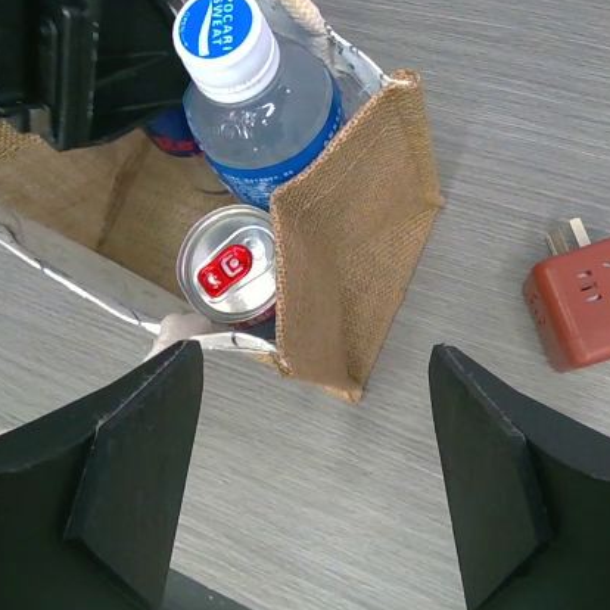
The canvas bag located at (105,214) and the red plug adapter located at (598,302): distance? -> Roughly 298 millimeters.
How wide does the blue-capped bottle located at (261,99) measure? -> 65 millimeters
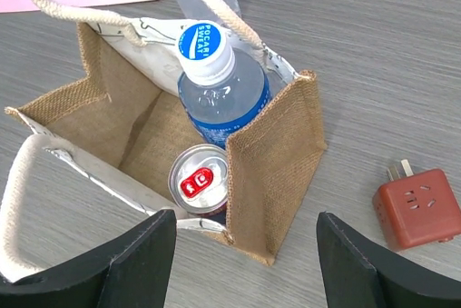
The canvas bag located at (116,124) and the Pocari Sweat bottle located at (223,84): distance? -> Roughly 178 millimeters.
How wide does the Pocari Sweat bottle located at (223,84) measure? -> 63 millimeters
